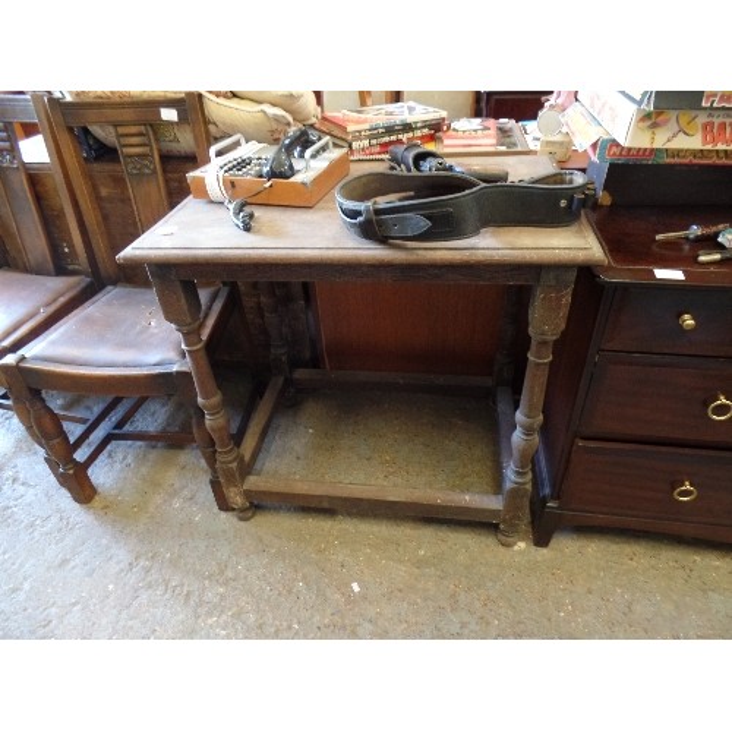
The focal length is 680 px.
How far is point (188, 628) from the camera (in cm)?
134.0
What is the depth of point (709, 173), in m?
1.235
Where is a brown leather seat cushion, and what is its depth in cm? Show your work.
Location: (116, 331)
Edge pixels: (24, 350), (207, 312)
Span in the image = √((207 − 24)² + (350 − 312)²) = 187 px
True span ≈ 39.5 cm
Distance from the camera = focal length × true span / span in the image = 680 × 39.5 / 187 = 143.6 cm
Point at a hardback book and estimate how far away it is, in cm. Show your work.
Location: (381, 116)
Edge pixels: (321, 122), (445, 111)
Span in the image = √((445 − 321)² + (122 − 111)²) = 124 px
True span ≈ 27.2 cm
Distance from the camera = focal length × true span / span in the image = 680 × 27.2 / 124 = 149.2 cm
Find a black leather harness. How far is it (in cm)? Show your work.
Location: (456, 202)
Edge pixels: (338, 208), (584, 199)
Span in the image = √((584 − 338)² + (208 − 199)²) = 246 px
True span ≈ 39.1 cm
Distance from the camera = focal length × true span / span in the image = 680 × 39.1 / 246 = 108.1 cm
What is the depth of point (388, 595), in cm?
138.2
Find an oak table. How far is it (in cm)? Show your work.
Location: (363, 261)
Edge pixels: (122, 261), (548, 366)
Span in the image = √((548 − 122)² + (366 − 261)²) = 439 px
True span ≈ 74.2 cm
Distance from the camera = focal length × true span / span in the image = 680 × 74.2 / 439 = 114.9 cm
